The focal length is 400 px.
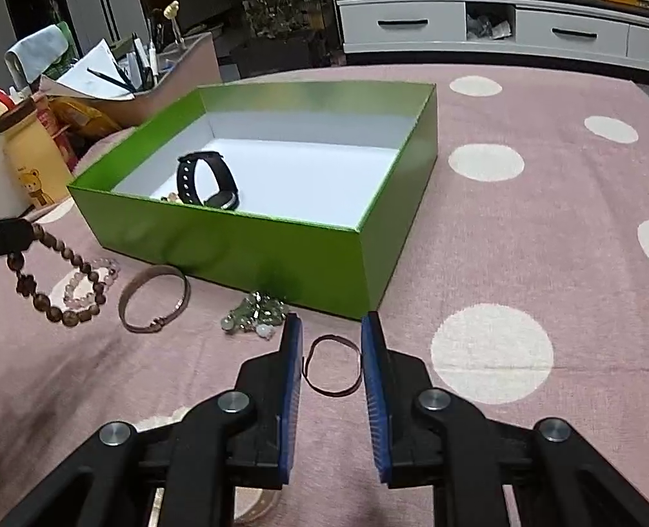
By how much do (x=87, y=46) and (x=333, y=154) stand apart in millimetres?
3167

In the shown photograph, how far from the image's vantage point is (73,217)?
1.295 ft

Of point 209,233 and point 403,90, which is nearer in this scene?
point 209,233

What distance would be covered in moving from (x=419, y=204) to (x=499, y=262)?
8.2 cm

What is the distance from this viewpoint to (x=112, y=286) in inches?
11.93

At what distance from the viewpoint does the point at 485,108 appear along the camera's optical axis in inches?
16.56

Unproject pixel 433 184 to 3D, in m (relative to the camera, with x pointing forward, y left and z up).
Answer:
(0.329, -0.094, 0.067)

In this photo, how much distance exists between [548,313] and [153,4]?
292.8 cm

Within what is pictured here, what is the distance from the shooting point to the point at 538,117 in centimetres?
38.9

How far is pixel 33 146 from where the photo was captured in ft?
1.247

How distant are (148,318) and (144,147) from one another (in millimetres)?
193

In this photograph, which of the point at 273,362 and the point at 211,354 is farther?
the point at 211,354

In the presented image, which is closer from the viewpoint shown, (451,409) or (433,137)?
(451,409)

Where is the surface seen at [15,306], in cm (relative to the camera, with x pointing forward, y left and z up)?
(30.2, 30.3, -5.1)

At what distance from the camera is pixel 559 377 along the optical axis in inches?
7.38

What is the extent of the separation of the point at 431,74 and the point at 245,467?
0.572m

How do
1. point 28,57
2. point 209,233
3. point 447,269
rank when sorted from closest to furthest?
point 209,233 < point 447,269 < point 28,57

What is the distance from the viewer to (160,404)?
219mm

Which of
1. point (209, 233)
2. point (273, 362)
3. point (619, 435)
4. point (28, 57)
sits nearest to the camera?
point (273, 362)

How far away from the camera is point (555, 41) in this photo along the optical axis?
4.579 ft

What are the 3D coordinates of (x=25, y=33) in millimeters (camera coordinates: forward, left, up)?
(2523, 2940, 2105)

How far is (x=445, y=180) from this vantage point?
13.01 inches

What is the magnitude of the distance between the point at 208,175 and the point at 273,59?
1.567m
